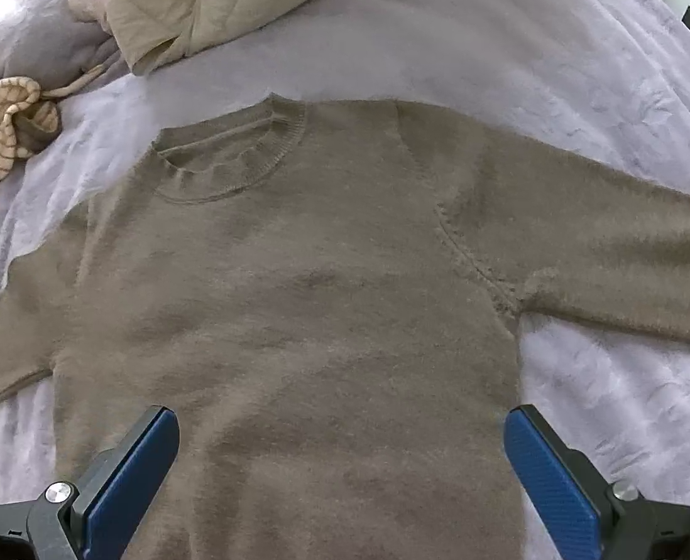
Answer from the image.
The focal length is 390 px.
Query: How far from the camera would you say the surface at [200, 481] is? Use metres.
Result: Maybe 0.233 metres.
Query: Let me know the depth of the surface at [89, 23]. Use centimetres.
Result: Estimated at 38.4 centimetres.
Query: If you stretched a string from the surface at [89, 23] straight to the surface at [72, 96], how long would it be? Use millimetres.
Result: About 119 millimetres.
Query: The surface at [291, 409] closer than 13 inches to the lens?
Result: yes
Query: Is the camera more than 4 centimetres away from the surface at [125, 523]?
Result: yes
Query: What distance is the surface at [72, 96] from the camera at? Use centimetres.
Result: 41.9 centimetres from the camera.
